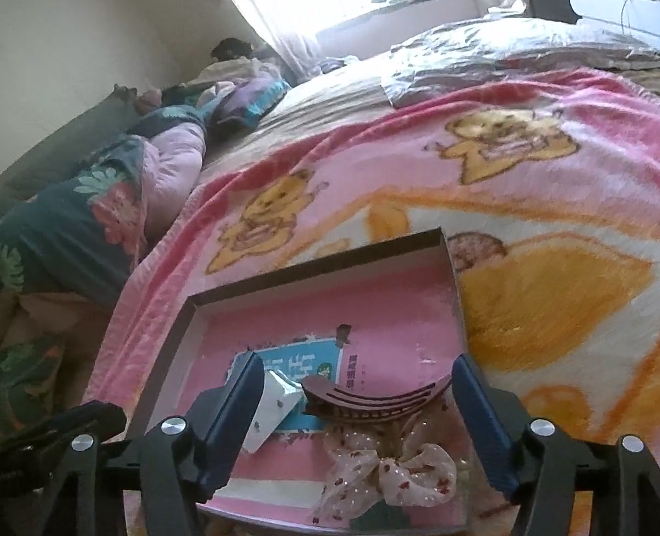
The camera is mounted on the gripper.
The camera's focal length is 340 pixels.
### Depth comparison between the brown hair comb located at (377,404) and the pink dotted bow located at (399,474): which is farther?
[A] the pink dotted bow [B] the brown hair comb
[B] the brown hair comb

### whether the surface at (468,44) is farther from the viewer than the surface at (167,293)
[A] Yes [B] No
[A] Yes

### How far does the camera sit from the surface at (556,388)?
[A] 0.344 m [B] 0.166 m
[B] 0.166 m

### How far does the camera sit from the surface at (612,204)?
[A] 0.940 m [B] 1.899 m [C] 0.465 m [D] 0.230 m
[D] 0.230 m

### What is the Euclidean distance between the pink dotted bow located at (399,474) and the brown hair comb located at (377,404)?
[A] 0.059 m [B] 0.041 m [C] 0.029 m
[A] 0.059 m

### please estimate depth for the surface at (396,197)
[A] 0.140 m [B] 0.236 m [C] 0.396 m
[C] 0.396 m

